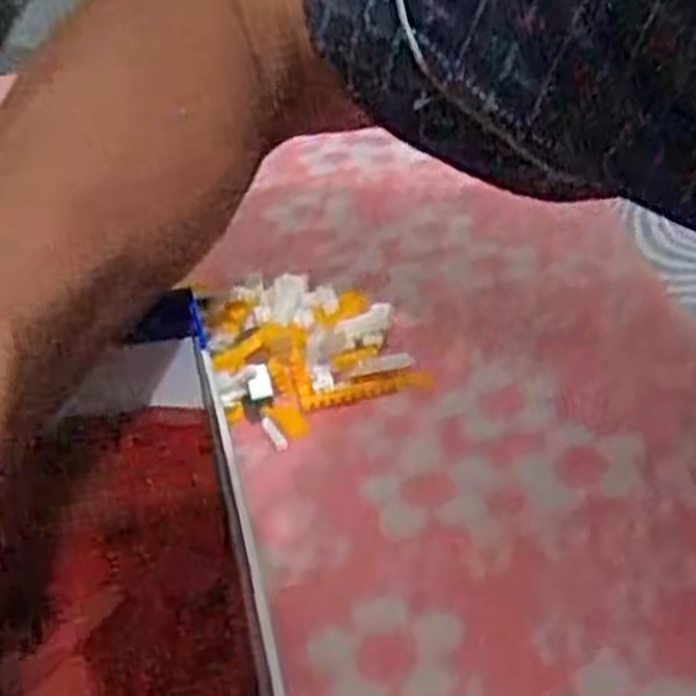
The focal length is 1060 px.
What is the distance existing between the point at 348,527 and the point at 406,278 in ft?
0.541

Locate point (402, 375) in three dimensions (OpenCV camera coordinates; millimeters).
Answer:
(21, 11, 402)

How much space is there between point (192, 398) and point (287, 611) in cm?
10.5

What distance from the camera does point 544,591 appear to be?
313 millimetres

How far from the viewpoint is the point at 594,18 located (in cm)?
29.1

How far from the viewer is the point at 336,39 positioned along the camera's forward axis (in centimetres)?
32.9

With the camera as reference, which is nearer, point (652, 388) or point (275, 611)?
point (275, 611)

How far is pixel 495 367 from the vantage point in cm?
41.4

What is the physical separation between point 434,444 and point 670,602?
0.105 meters

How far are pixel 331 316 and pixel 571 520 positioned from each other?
0.144 m

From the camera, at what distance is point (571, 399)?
0.391 meters

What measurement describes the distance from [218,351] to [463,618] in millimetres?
153

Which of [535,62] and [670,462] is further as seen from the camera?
[670,462]

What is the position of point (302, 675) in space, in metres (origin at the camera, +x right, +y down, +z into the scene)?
(-0.013, 0.091, 0.292)

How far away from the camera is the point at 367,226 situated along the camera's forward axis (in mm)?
533

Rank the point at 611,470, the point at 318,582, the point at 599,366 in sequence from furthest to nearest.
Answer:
1. the point at 599,366
2. the point at 611,470
3. the point at 318,582

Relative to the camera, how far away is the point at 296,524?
13.57 inches

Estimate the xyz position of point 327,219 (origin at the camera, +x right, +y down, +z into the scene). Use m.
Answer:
(-0.010, -0.065, 0.545)

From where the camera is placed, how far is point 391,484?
360mm

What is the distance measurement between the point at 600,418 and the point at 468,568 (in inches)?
3.49

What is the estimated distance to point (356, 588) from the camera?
1.052 feet

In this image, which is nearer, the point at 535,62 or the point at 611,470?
the point at 535,62

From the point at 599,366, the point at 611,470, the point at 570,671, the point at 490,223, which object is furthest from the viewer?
the point at 490,223
